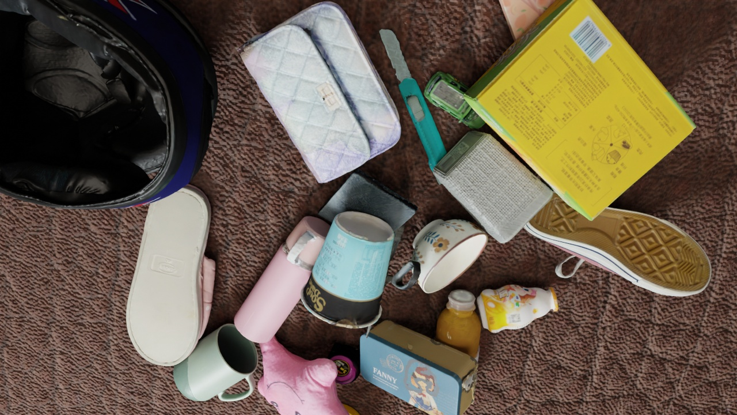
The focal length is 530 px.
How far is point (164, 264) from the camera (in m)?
0.73
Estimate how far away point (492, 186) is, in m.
0.62
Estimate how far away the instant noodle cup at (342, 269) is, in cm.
67.8
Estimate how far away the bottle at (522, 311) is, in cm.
76.1
